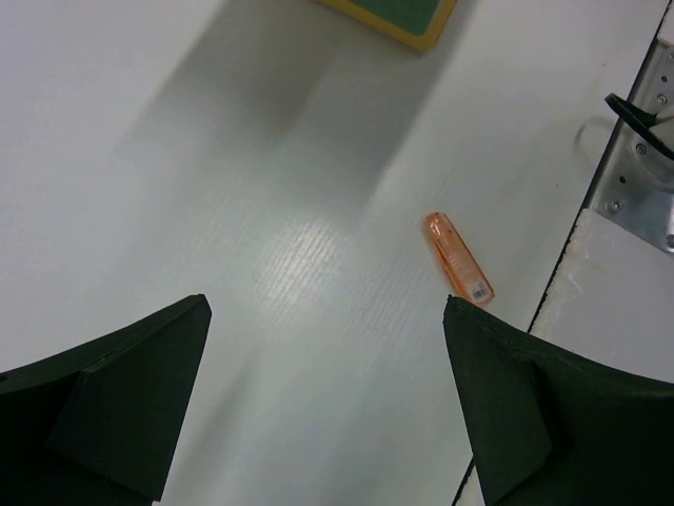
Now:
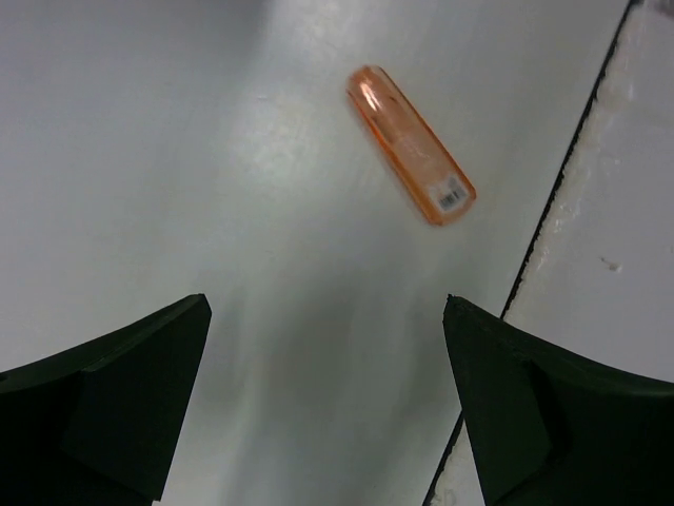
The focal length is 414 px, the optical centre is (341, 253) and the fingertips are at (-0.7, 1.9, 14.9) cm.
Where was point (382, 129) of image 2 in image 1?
[442, 247]
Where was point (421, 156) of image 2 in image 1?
[463, 266]
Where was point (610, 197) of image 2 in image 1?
[577, 312]
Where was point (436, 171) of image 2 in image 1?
[471, 275]
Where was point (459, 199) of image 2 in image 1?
[484, 295]
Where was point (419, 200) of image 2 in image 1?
[460, 292]
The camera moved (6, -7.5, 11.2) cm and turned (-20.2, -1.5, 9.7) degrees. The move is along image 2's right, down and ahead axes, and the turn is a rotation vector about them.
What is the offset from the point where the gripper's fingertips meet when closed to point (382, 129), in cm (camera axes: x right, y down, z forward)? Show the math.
Same point in image 1: (442, 247)
Lens distortion: small
Corrected for the turn = (442, 247) rotated by (20.2, 1.5, -9.7) degrees = (446, 74)
Shift in x = 446 - 382 = 64 px
Pixels from centre = 446 - 341 = 105 px
Depth = (focal length × move right - pixels from centre × move ahead) / shift = (414 × 6 - 105 × 11.2) / 64 = (2484 - 1176) / 64 = 1308 / 64 = 20.4 cm
Right of the camera = (x - centre x) × depth / focal length = (382 - 341) × 20.4 / 414 = 2.0 cm
Down from the camera = (y - centre y) × depth / focal length = (129 - 253) × 20.4 / 414 = -6.1 cm
Offset = (right, down, depth) - fingertips = (2.0, -6.1, 20.4) - (-0.7, 1.9, 14.9) = (2.7, -8.0, 5.5) cm
Would the fingertips close on that exact spot? no
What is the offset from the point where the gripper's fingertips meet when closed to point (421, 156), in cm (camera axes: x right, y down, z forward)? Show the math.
Same point in image 1: (463, 266)
Lens distortion: small
Corrected for the turn = (463, 266) rotated by (20.2, 1.5, -9.7) degrees = (471, 91)
Shift in y = 91 - 156 = -65 px
Pixels from centre = 91 - 253 = -162 px
Depth = (focal length × move down - pixels from centre × move ahead) / shift = (414 × (-7.5) - (-162) × 11.2) / (-65) = (-3105 - (-1814.4)) / (-65) = -1290.6 / (-65) = 19.9 cm
Right of the camera = (x - centre x) × depth / focal length = (421 - 341) × 19.9 / 414 = 3.8 cm
Down from the camera = (y - centre y) × depth / focal length = (156 - 253) × 19.9 / 414 = -4.7 cm
Offset = (right, down, depth) - fingertips = (3.8, -4.7, 19.9) - (-0.7, 1.9, 14.9) = (4.5, -6.6, 5.0) cm
Would the fingertips close on that exact spot? no
